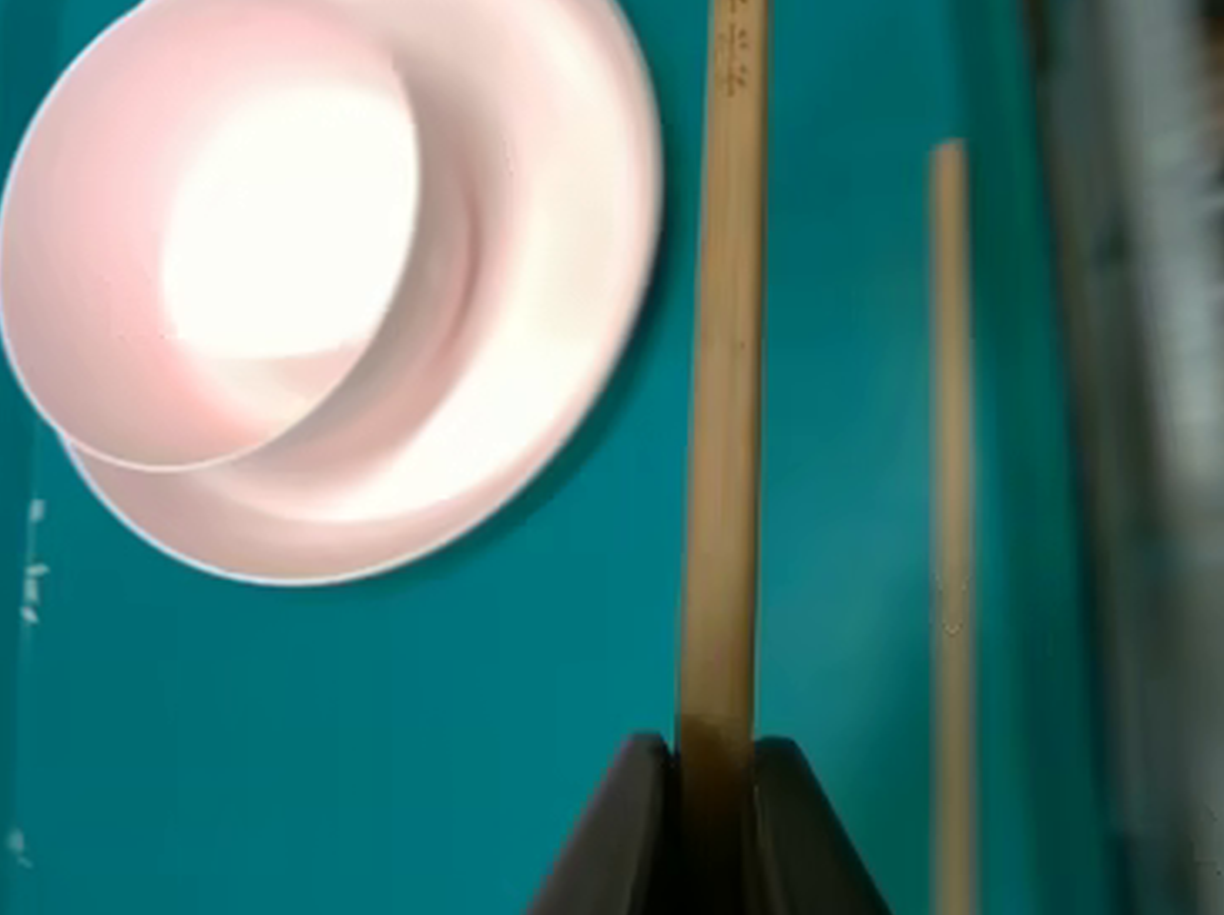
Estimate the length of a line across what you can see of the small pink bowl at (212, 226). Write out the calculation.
Physical size ≈ 11.6 cm
Edges: (0, 334), (417, 125)
Size in pixels = sqrt((417 - 0)^2 + (334 - 125)^2) = 466 px
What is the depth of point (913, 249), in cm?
25.8
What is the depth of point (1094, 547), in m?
0.23
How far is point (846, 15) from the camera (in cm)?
27.3
